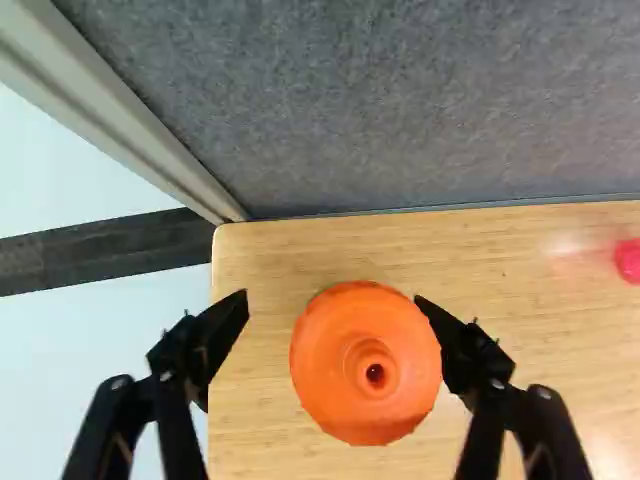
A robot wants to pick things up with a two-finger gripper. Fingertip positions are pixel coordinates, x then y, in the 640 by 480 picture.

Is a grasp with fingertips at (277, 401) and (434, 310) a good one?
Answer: Yes

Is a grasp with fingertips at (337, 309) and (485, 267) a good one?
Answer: No

